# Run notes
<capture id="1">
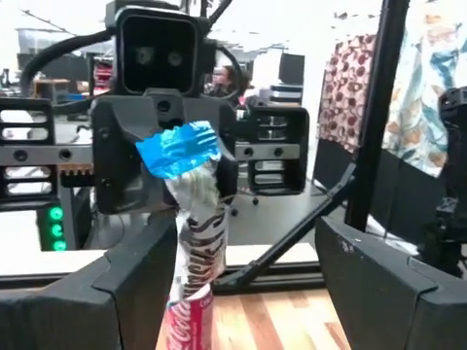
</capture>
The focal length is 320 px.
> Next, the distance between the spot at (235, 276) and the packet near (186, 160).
roughly 55.9 cm
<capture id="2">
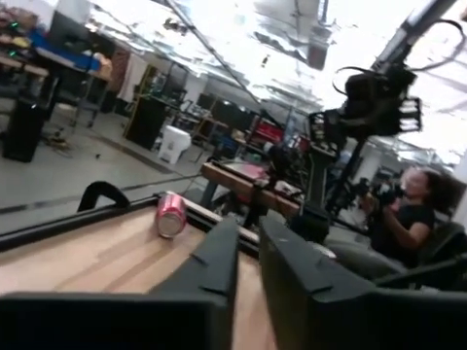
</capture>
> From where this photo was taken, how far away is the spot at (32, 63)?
roughly 338.3 cm
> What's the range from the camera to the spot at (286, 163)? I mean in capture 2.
roughly 186.0 cm
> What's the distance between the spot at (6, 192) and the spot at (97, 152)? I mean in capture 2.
roughly 204.2 cm
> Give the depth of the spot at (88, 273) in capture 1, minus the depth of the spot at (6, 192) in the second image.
-224.6 cm
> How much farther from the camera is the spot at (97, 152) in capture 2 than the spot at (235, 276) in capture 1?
368.6 cm
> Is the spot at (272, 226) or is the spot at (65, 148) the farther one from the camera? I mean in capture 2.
the spot at (65, 148)
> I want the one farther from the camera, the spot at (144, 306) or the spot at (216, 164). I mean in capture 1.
the spot at (216, 164)
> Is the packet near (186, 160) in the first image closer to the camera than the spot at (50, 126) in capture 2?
yes
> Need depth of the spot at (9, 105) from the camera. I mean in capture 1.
roughly 14.7 cm
